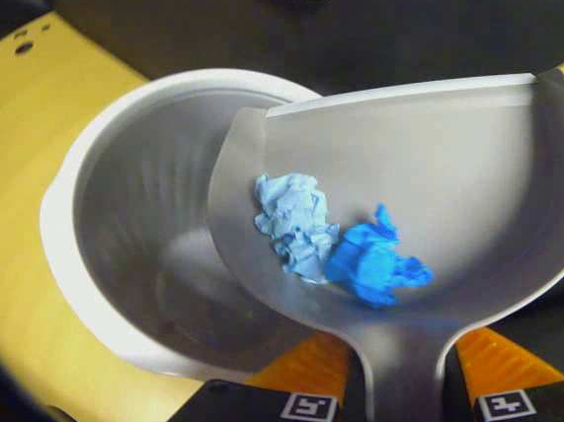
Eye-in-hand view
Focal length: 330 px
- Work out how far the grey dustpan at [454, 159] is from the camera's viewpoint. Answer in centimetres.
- ~14.3 centimetres.
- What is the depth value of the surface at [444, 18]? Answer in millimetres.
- ~205 millimetres.
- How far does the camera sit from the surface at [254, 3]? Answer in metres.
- ~0.273 metres.
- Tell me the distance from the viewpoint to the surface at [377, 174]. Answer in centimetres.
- ~16.2 centimetres.
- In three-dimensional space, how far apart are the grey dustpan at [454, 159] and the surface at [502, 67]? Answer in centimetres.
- ~18.6 centimetres.
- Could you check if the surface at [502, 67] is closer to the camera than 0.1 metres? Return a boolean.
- False
